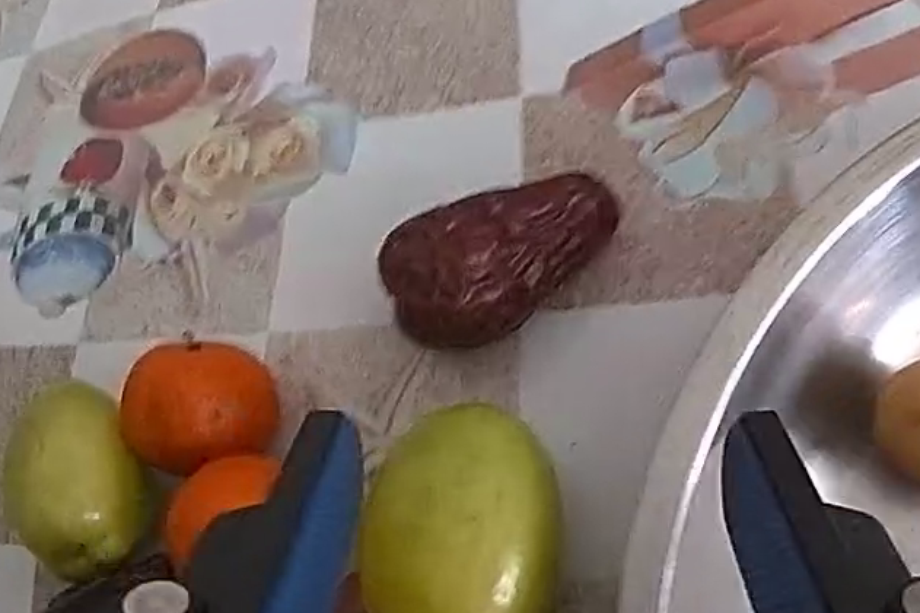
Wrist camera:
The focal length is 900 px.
> Suppose the orange at [193, 402] stays put and the dark wrinkled date at [468, 270] gets nudged toward it. Seen from the camera, does the dark wrinkled date at [468, 270] slide right or left? Answer in JSON.
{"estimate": "left"}
> In a coordinate system for this image where y increases upward, would the orange at [193, 402] get a higher y value than the dark wrinkled date at [468, 270]? Answer in JSON.
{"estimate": "no"}
> If you reflected this image in a mirror held along its side edge, would the reflection show the orange at [193, 402] to the right or left of the dark wrinkled date at [468, 270]? Answer in JSON.
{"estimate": "right"}
> If this photo were rotated 180 degrees, which would then sit nearer the top edge, the dark wrinkled date at [468, 270] or the green fruit at [461, 514]? Answer in JSON.
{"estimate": "the green fruit"}
